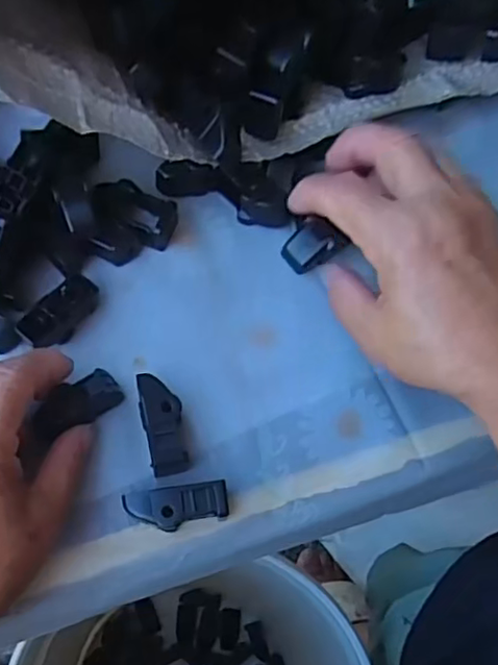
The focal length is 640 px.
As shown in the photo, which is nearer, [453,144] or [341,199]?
[341,199]

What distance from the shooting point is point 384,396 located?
0.35 metres

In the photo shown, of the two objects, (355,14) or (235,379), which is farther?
(355,14)

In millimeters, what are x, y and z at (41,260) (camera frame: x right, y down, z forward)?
(-114, -36, 357)

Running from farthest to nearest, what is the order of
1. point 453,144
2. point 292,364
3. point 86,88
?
1. point 453,144
2. point 292,364
3. point 86,88

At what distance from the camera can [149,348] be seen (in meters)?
0.34

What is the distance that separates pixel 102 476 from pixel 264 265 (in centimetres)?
14.9

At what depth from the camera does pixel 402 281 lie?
29.2cm

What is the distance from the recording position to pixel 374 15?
0.39 metres

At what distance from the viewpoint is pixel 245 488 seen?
316 mm

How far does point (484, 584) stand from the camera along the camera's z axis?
403mm

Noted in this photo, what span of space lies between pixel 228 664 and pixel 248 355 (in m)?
0.52

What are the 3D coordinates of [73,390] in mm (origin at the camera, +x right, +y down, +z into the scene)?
(-88, 30, 315)

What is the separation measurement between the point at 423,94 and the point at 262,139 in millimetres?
99

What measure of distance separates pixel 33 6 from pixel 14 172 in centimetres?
7.0

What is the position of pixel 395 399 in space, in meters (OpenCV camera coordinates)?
(0.076, 0.039, 0.349)

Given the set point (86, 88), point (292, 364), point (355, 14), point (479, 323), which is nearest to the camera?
point (479, 323)

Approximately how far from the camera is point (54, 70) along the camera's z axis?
30.4 centimetres

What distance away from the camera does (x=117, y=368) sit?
0.34m

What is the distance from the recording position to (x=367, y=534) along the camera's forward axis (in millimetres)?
707

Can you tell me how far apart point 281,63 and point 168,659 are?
0.63 metres

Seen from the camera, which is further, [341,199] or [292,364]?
[292,364]

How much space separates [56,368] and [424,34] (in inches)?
11.00
